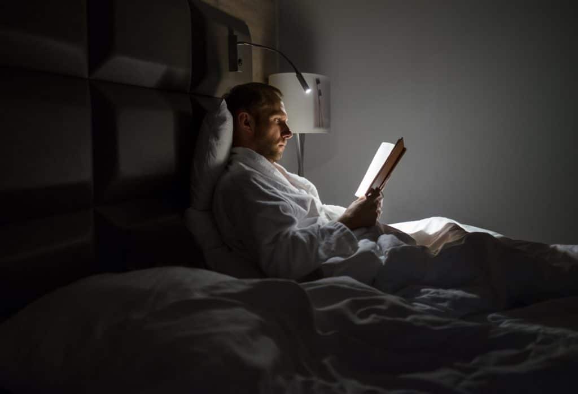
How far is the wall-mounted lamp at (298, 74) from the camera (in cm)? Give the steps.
Opposite edges: (229, 63), (309, 86)
Physical span ~ 32.0 cm
Apparent span = sqrt((309 - 229)**2 + (86 - 63)**2) = 83 px
Focal length ~ 410 px
Distance from the camera = focal length * physical span / apparent span = 410 * 32.0 / 83 = 158.1 cm
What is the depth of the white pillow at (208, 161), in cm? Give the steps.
Opposite edges: (224, 100), (197, 209)
Physical span ~ 34.5 cm
Apparent span = sqrt((224 - 197)**2 + (209 - 100)**2) = 112 px
Distance from the camera = focal length * physical span / apparent span = 410 * 34.5 / 112 = 126.3 cm
